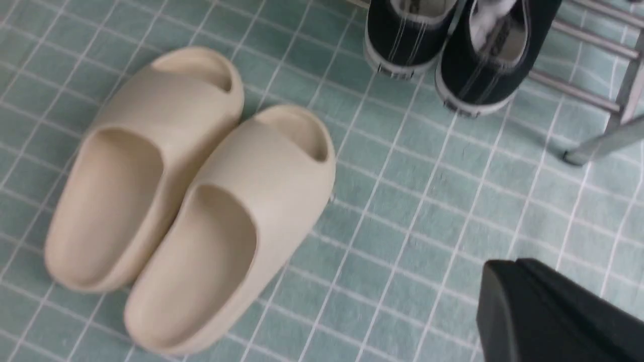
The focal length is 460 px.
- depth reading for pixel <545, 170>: 18.2 inches
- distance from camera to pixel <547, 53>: 19.2 inches
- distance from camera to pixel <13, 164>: 17.9 inches
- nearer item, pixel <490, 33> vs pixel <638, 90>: Pixel <490, 33>
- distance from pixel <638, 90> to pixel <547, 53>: 4.5 inches
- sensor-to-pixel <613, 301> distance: 17.1 inches
